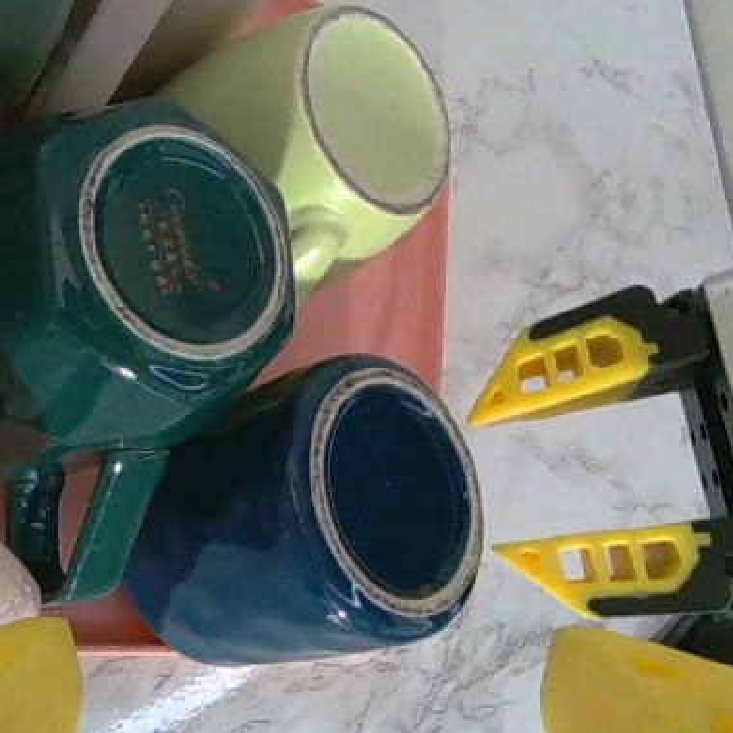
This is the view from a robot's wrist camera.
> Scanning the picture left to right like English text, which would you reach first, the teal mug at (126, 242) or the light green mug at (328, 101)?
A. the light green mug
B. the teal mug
B.
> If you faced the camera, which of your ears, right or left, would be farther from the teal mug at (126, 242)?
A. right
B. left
B.
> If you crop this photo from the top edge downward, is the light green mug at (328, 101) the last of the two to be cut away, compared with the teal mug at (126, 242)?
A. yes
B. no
B.
